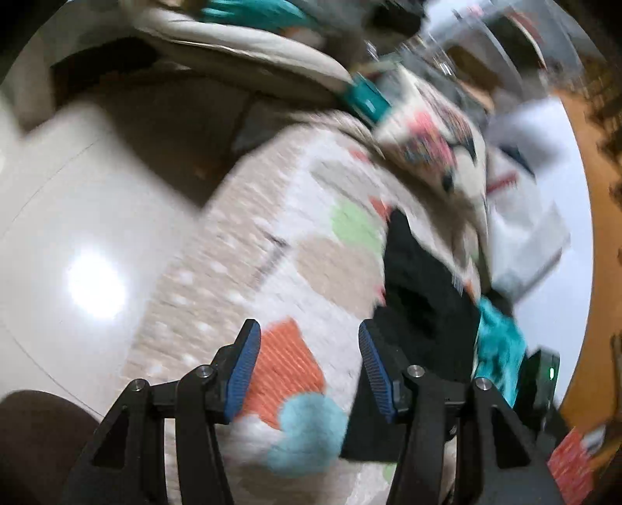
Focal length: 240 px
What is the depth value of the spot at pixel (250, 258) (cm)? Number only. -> 22.6
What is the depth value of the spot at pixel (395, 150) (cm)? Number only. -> 40.2
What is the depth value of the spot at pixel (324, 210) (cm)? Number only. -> 30.4
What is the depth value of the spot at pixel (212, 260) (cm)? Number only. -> 21.8
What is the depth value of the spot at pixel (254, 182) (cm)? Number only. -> 29.4
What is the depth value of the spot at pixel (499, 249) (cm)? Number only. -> 55.3
